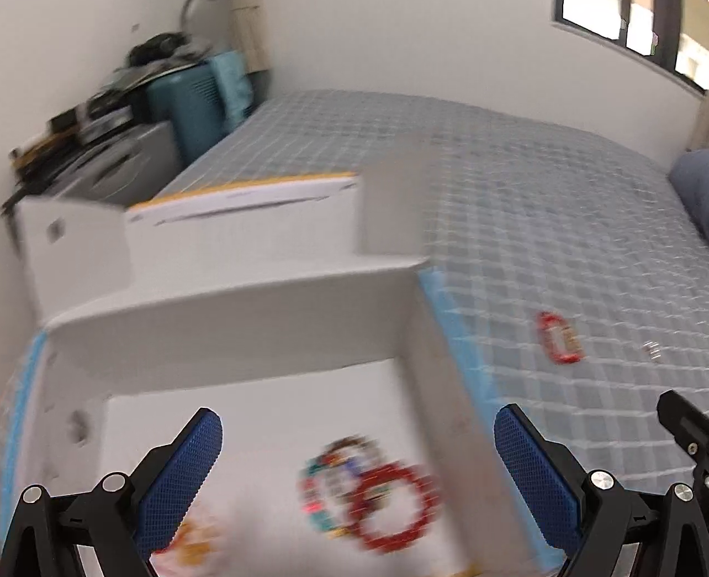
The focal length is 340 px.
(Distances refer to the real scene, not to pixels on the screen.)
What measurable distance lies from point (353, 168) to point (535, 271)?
1.418ft

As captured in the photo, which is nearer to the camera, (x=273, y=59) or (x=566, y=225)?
(x=566, y=225)

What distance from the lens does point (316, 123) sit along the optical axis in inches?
35.53

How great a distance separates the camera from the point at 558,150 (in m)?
0.817

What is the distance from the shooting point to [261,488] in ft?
0.769

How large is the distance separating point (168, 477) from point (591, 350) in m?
0.432

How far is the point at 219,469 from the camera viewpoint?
24.3 centimetres

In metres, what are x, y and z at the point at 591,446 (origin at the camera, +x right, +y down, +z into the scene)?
(0.236, 0.150, 0.248)

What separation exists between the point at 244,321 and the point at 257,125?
0.867 metres

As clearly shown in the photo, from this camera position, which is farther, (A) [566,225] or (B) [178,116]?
(B) [178,116]

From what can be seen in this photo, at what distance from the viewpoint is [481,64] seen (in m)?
0.890

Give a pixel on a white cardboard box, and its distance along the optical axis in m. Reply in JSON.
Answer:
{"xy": [227, 316], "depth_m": 0.249}

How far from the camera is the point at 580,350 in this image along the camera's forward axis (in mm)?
337

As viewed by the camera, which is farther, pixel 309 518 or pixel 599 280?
pixel 599 280

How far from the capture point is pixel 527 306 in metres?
0.389

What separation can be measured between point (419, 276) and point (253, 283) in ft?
0.406

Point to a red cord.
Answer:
[189, 551]

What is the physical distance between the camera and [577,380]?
1.000 ft

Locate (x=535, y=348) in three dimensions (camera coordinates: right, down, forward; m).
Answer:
(0.204, 0.064, 0.338)
